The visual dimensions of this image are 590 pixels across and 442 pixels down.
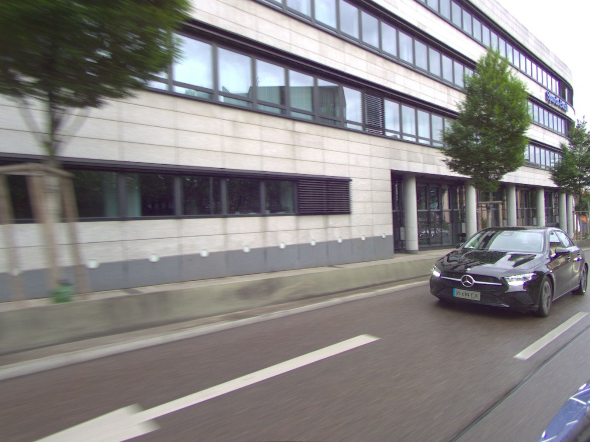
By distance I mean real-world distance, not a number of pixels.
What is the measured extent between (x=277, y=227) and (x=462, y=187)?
1756 centimetres

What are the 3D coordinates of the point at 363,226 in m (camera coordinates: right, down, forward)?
(2.92, 0.24, 15.78)

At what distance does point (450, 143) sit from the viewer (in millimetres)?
16090

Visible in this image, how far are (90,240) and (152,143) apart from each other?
2.92 meters

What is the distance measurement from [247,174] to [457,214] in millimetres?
18391

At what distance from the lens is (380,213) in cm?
1658

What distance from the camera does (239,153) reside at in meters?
11.7

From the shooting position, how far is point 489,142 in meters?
13.6

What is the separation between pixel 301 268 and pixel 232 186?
11.3m

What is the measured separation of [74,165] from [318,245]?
8393 millimetres

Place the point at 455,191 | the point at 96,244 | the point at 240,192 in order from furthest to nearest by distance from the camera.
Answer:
the point at 455,191 → the point at 240,192 → the point at 96,244

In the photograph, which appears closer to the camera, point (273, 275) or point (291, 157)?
point (273, 275)

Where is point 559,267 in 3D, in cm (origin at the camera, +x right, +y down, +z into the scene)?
(446, 76, 628)

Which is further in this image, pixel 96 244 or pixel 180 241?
pixel 180 241

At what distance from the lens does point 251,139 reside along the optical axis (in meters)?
12.0

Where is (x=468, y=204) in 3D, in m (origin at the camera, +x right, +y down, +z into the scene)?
(11.57, -1.05, 24.69)

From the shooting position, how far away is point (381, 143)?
1672cm

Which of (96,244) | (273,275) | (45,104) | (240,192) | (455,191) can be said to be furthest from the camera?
(455,191)

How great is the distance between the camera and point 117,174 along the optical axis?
9.24 metres

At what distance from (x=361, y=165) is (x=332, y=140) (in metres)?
1.95

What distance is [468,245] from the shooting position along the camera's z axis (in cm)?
746

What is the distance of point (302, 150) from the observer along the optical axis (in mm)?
13522
